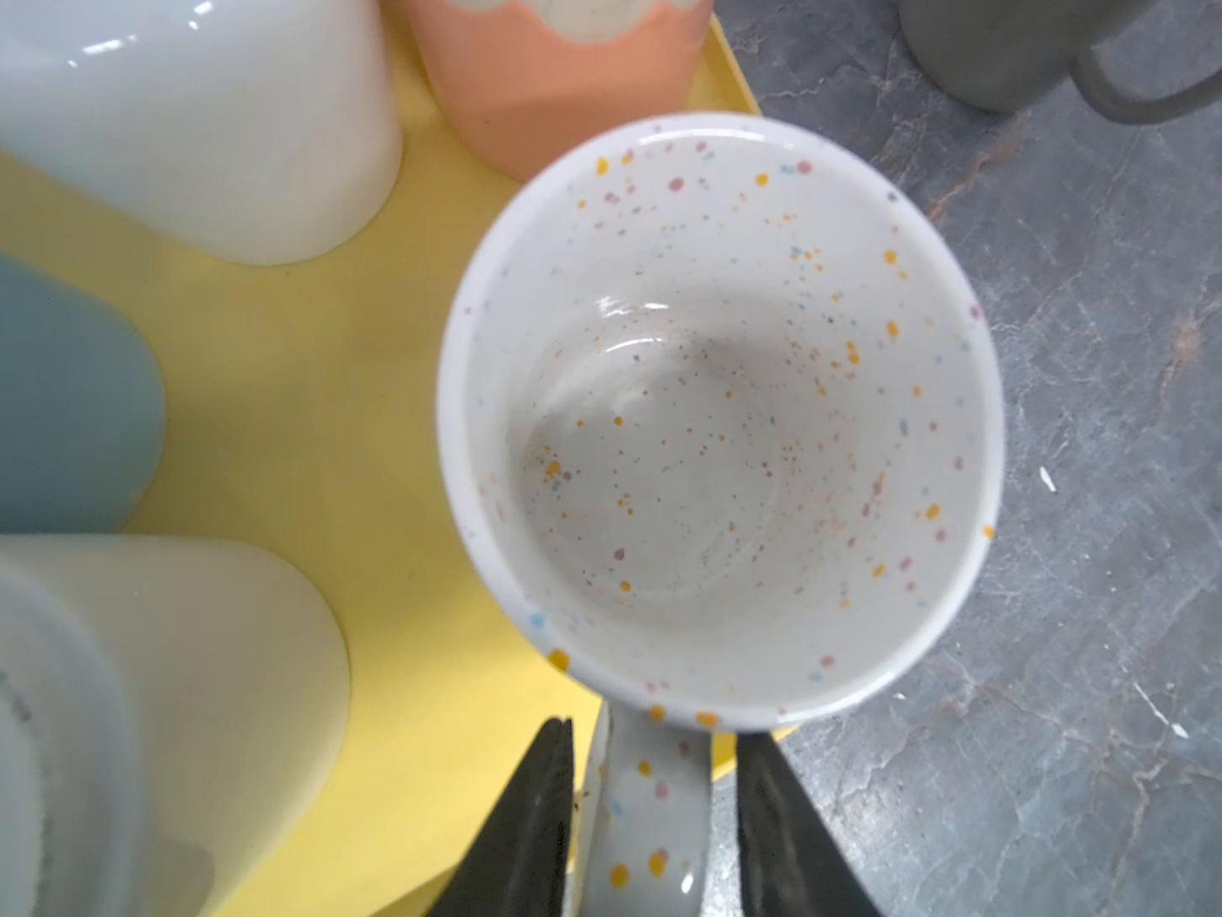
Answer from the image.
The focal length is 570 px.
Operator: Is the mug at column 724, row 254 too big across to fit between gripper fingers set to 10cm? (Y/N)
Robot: N
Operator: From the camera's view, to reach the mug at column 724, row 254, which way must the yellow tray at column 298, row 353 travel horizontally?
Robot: Right
